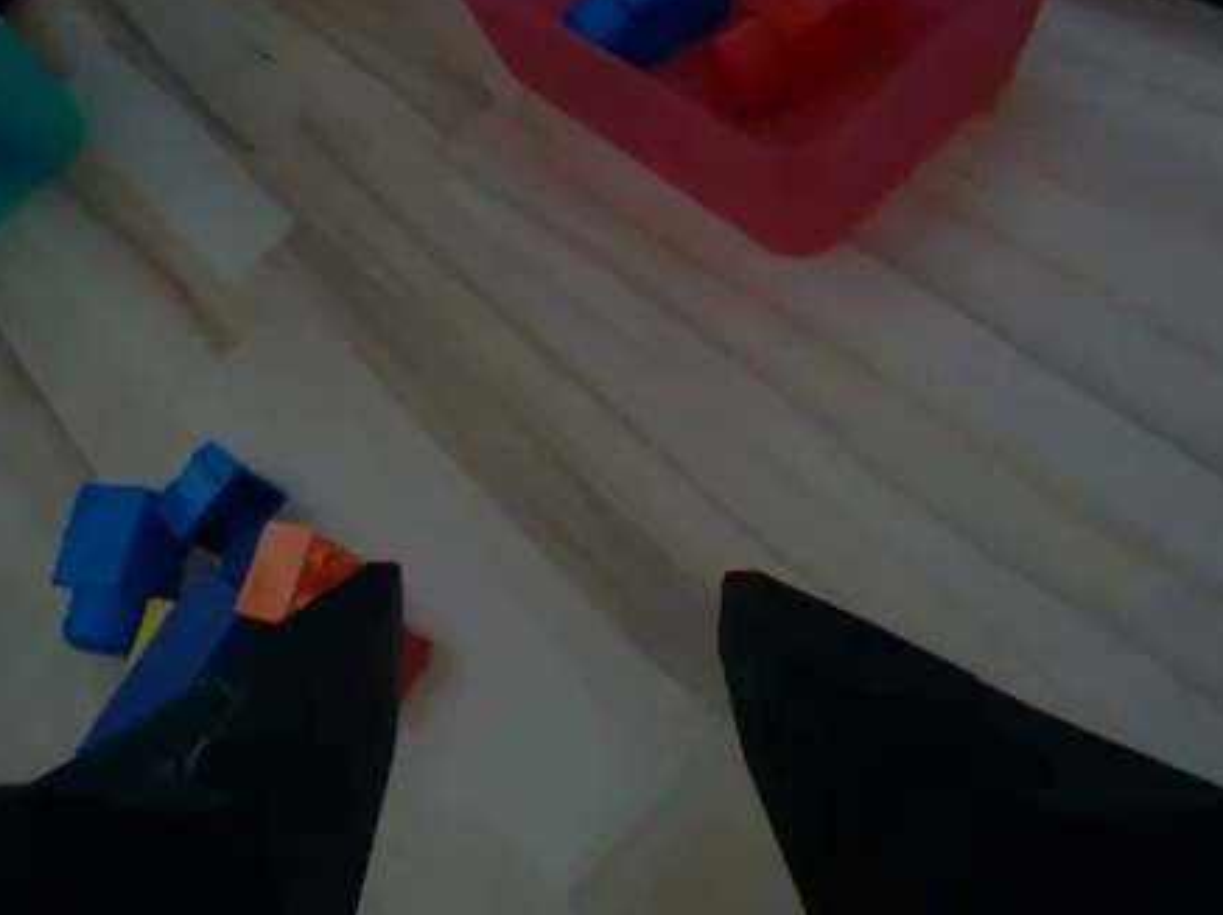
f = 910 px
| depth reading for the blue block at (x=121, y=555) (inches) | 12.4 |
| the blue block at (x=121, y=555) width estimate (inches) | 1.6 |
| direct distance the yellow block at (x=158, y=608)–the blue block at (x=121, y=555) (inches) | 0.9 |
